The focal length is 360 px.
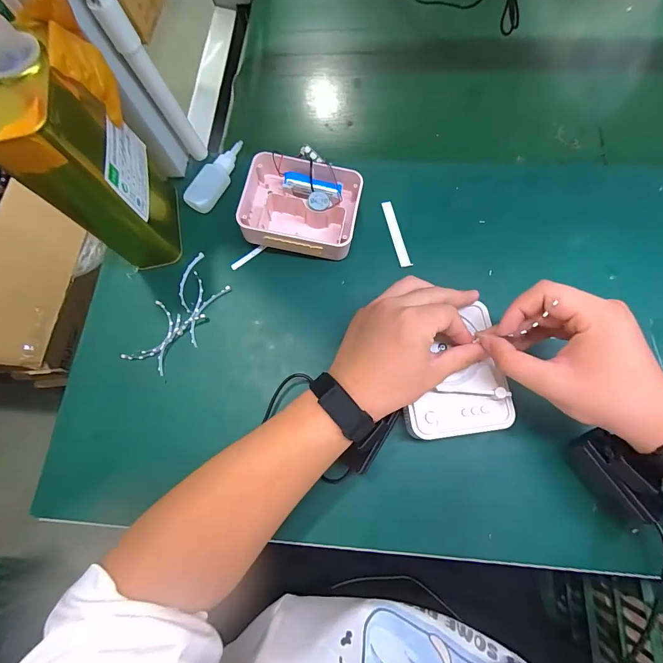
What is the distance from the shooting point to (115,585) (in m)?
0.28

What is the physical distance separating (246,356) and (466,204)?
1.049 ft

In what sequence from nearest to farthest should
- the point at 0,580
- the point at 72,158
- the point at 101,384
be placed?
the point at 72,158 → the point at 101,384 → the point at 0,580

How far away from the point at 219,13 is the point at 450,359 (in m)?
0.76

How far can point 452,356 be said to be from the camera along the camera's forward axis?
0.32 m

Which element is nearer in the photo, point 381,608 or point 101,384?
point 381,608

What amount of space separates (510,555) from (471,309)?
0.24m

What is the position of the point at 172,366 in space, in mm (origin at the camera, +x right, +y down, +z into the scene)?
(-176, 38, 407)

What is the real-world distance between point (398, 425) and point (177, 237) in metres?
0.34

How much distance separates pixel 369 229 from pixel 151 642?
1.340 feet

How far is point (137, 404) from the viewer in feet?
1.31

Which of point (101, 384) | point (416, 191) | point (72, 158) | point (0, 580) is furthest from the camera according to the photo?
point (0, 580)

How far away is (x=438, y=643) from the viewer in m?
0.35

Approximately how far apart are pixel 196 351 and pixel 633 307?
48.8cm

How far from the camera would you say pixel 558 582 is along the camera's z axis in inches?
23.12

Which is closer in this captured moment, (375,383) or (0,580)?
(375,383)

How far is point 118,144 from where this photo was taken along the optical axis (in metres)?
0.34

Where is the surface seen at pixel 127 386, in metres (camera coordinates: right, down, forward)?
(-0.221, 0.059, 0.400)

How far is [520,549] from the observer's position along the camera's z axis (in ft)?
1.13

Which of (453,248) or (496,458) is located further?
(453,248)

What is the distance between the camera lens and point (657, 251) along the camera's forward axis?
0.38m

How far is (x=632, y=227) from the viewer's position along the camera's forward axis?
0.40m

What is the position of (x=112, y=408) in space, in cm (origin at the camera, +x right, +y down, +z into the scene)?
(-23.4, 8.1, 39.6)
